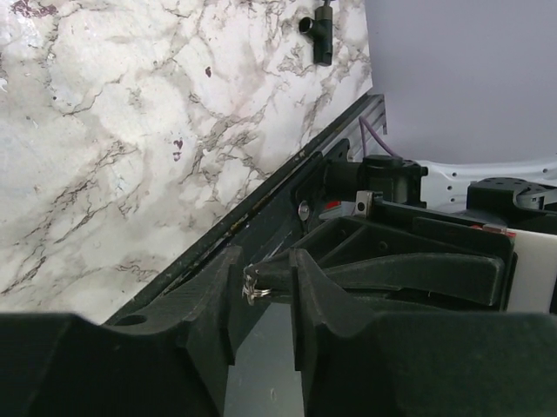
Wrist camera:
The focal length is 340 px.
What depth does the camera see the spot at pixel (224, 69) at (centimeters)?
34.5 cm
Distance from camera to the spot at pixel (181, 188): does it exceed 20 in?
no
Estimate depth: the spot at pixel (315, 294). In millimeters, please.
91 mm
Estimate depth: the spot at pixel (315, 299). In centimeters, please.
8.7 cm
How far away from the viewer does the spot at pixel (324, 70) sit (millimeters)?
522 mm
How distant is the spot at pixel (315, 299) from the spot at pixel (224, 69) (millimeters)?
314 mm
